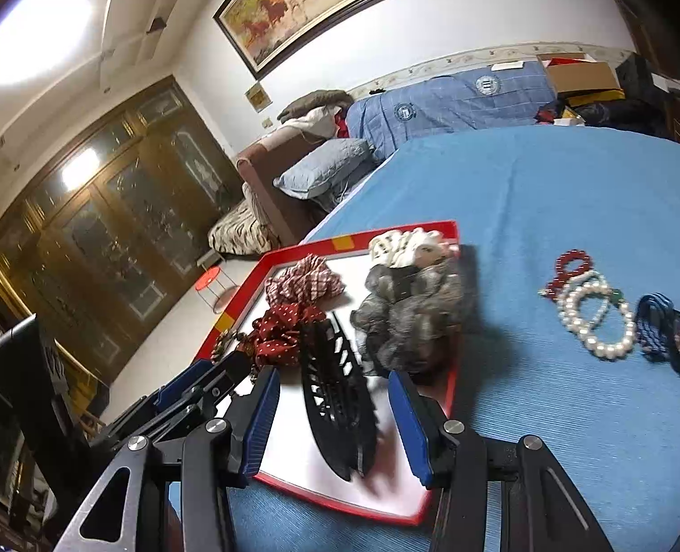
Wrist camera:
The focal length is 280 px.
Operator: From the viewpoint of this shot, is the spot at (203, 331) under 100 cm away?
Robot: Nope
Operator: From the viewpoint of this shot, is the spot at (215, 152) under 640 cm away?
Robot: Yep
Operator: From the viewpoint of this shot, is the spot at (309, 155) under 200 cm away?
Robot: Yep
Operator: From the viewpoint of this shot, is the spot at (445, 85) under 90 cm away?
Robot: Nope
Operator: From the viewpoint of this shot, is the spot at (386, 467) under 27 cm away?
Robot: Yep
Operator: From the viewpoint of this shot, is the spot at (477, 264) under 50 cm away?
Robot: Yep
